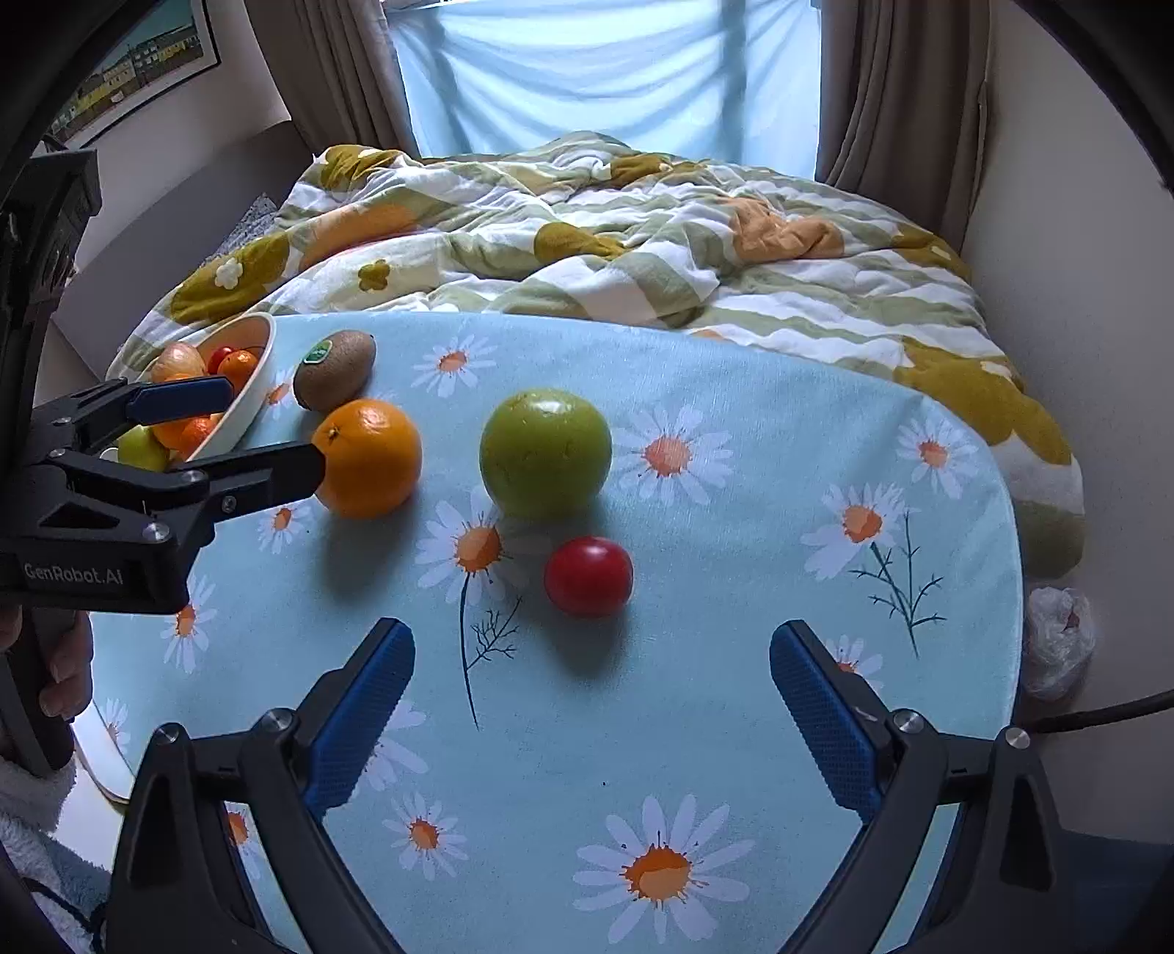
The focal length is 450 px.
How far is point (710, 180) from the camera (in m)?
0.76
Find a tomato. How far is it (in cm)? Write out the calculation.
Location: (588, 577)
Opposite edges: (544, 577), (633, 577)
Apparent size = 633 - 544 = 89 px
Real size: about 3.3 cm
Depth = focal length * real size / apparent size = 450 * 3.3 / 89 = 16.7 cm
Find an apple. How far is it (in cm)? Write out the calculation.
Location: (545, 453)
Opposite edges: (545, 388), (545, 523)
Apparent size = 523 - 388 = 135 px
Real size: about 5.3 cm
Depth = focal length * real size / apparent size = 450 * 5.3 / 135 = 17.7 cm
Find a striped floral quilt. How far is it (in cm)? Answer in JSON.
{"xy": [624, 235], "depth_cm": 68.8}
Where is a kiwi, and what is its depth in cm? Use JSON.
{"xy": [334, 368], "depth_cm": 23.7}
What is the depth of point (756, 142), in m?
0.95
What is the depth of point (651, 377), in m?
0.24
